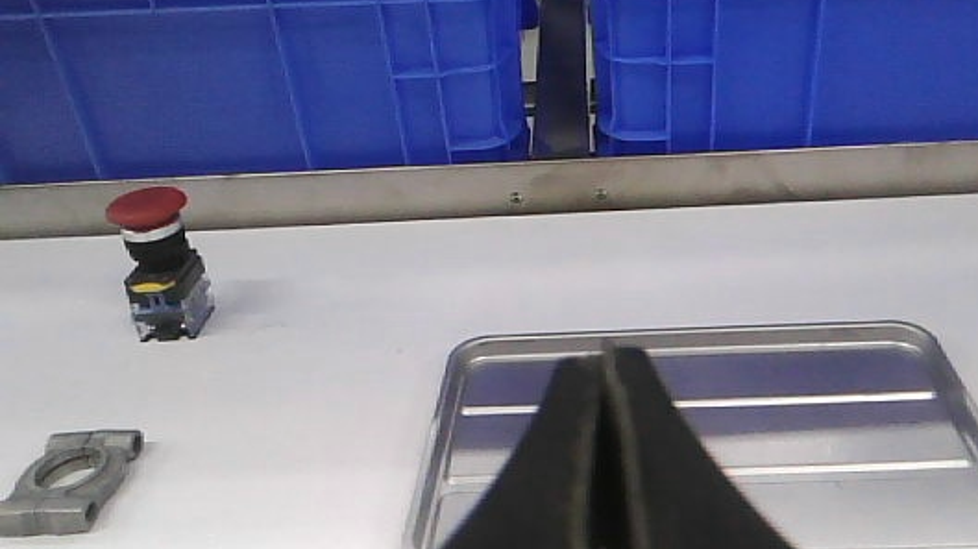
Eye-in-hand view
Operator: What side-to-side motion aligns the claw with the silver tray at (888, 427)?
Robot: Right: 12.6 centimetres.
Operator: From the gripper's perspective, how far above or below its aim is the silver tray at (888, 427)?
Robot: Down: 17.2 centimetres.
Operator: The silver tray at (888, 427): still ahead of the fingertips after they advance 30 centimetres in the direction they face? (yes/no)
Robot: No.
